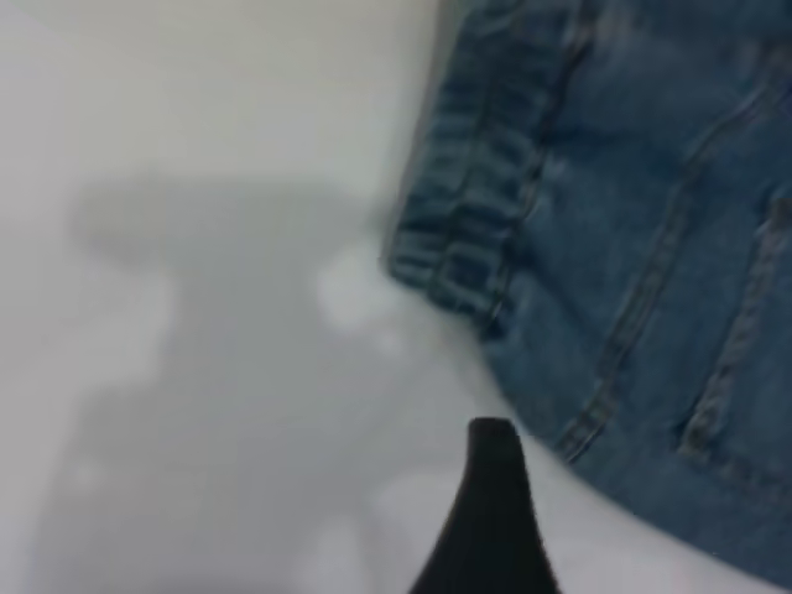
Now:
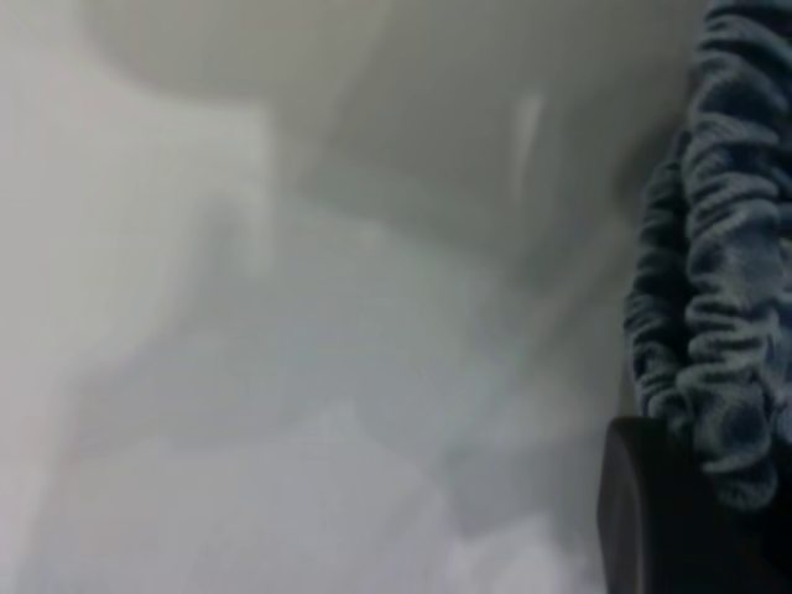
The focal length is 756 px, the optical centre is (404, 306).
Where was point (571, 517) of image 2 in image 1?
[446, 321]
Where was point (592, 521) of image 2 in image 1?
[460, 324]
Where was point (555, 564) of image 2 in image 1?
[440, 354]
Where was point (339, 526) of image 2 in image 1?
[303, 325]
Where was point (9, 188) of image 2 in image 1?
[110, 113]
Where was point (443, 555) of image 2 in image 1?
[369, 346]
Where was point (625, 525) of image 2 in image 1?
on the gripper
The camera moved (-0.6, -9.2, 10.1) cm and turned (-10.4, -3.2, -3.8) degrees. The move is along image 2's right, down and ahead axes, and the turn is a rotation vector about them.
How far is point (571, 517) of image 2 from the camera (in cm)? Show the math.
Match in image 1: (446, 321)
Lens distortion: small
With the camera's turn undone = (446, 321) rotated by (10.4, 3.2, 3.8) degrees = (493, 187)
Parallax in y = 187 - 517 = -330 px
Pixels from centre = 187 - 306 = -119 px
Depth = (focal length * move down - pixels from centre * move ahead) / parallax = (756 * (-9.2) - (-119) * 10.1) / (-330) = (-6955.2 - (-1201.9)) / (-330) = -5753.3 / (-330) = 17.4 cm
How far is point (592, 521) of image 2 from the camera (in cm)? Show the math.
Match in image 1: (460, 324)
Lens distortion: small
With the camera's turn undone = (460, 324) rotated by (10.4, 3.2, 3.8) degrees = (507, 191)
Parallax in y = 191 - 521 = -330 px
Pixels from centre = 191 - 306 = -115 px
Depth = (focal length * move down - pixels from centre * move ahead) / parallax = (756 * (-9.2) - (-115) * 10.1) / (-330) = (-6955.2 - (-1161.5)) / (-330) = -5793.7 / (-330) = 17.6 cm
